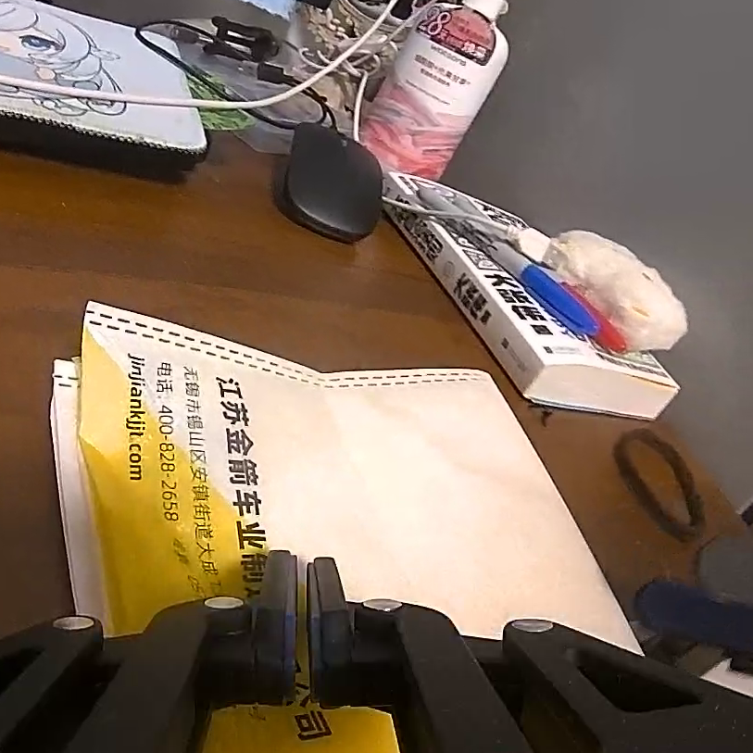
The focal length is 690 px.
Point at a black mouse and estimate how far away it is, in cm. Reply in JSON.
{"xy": [330, 185], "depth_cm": 36.3}
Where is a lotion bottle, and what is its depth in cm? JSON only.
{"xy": [450, 74], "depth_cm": 43.0}
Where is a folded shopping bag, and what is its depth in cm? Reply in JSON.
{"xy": [357, 472], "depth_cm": 20.2}
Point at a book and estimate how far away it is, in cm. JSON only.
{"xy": [533, 306], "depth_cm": 34.0}
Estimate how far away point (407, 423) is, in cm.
23.4
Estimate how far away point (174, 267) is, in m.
0.272
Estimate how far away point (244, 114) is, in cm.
36.3
